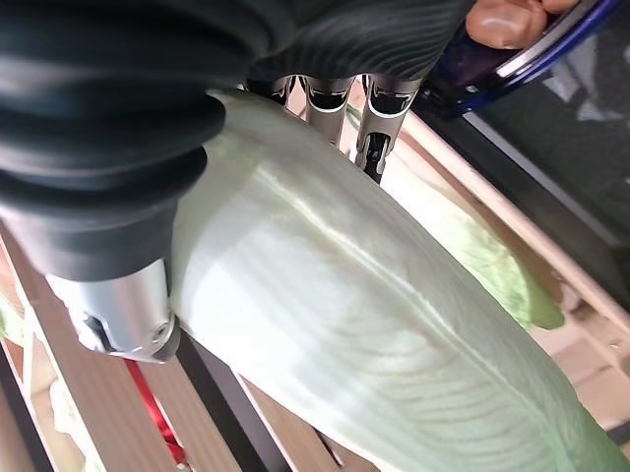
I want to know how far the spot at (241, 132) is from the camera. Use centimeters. About 8.5 cm.
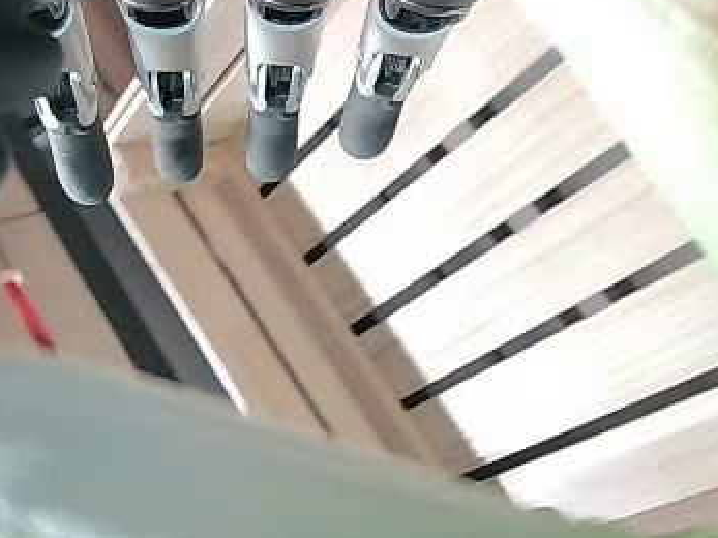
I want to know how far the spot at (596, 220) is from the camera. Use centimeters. About 51.0 cm.
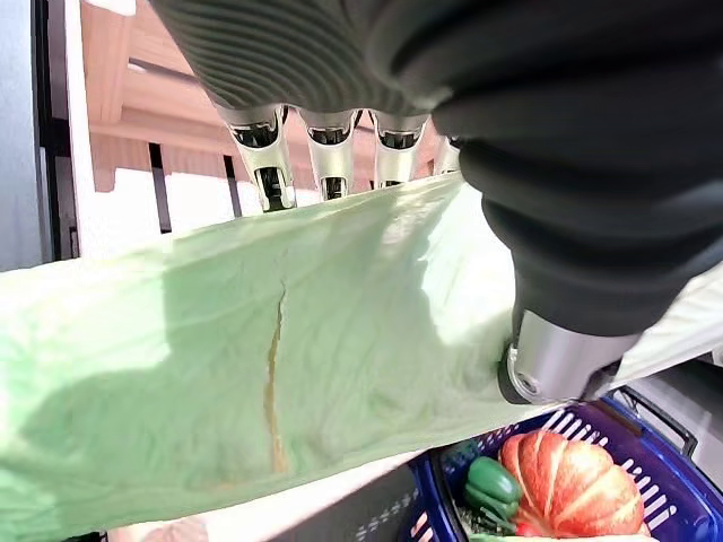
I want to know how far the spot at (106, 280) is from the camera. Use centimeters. About 10.7 cm.
